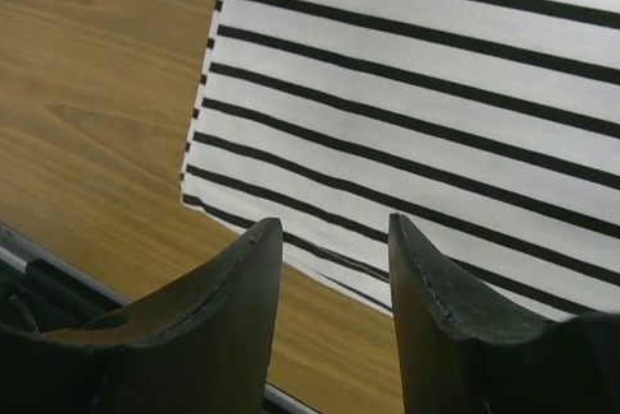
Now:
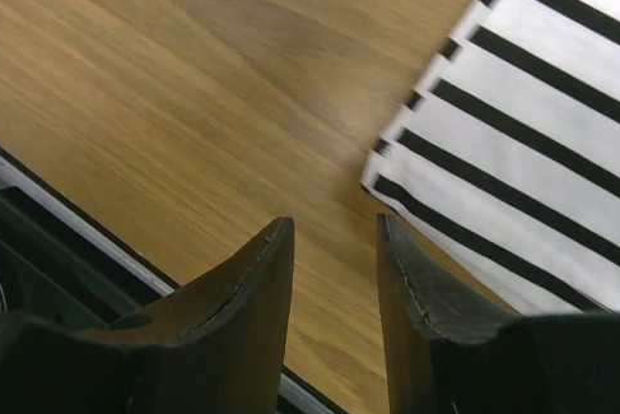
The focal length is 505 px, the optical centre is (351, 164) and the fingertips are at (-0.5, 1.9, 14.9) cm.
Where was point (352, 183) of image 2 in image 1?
[178, 205]
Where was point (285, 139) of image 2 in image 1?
[144, 191]
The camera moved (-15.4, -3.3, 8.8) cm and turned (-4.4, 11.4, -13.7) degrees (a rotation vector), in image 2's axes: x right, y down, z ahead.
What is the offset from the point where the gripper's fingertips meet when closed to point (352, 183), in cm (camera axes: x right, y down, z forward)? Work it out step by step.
In image 1: (178, 205)
Lens distortion: small
Corrected for the turn = (178, 205) rotated by (4.4, -11.4, 13.7) degrees = (56, 110)
Parallax in x = 56 − 352 = -296 px
Pixels from centre = 56 − 351 = -295 px
Depth = (focal length × move right − pixels from centre × move ahead) / parallax = (505 × (-15.4) − (-295) × 8.8) / (-296) = (-7777 − (-2596)) / (-296) = -5181 / (-296) = 17.5 cm
Right of the camera = (x − centre x) × depth / focal length = (352 − 351) × 17.5 / 505 = 0.0 cm
Down from the camera = (y − centre y) × depth / focal length = (183 − 164) × 17.5 / 505 = 0.7 cm
Offset = (right, down, depth) − fingertips = (0.0, 0.7, 17.5) − (-0.5, 1.9, 14.9) = (0.5, -1.2, 2.6) cm
Between the fingers? no
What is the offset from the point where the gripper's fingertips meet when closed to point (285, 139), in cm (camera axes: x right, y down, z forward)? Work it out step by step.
In image 1: (144, 191)
Lens distortion: small
Corrected for the turn = (144, 191) rotated by (4.4, -11.4, 13.7) degrees = (19, 85)
Parallax in x = 19 − 285 = -266 px
Pixels from centre = 19 − 351 = -332 px
Depth = (focal length × move right − pixels from centre × move ahead) / parallax = (505 × (-15.4) − (-332) × 8.8) / (-266) = (-7777 − (-2921.6)) / (-266) = -4855.4 / (-266) = 18.3 cm
Right of the camera = (x − centre x) × depth / focal length = (285 − 351) × 18.3 / 505 = -2.4 cm
Down from the camera = (y − centre y) × depth / focal length = (139 − 164) × 18.3 / 505 = -0.9 cm
Offset = (right, down, depth) − fingertips = (-2.4, -0.9, 18.3) − (-0.5, 1.9, 14.9) = (-1.9, -2.8, 3.4) cm
Between the fingers? no
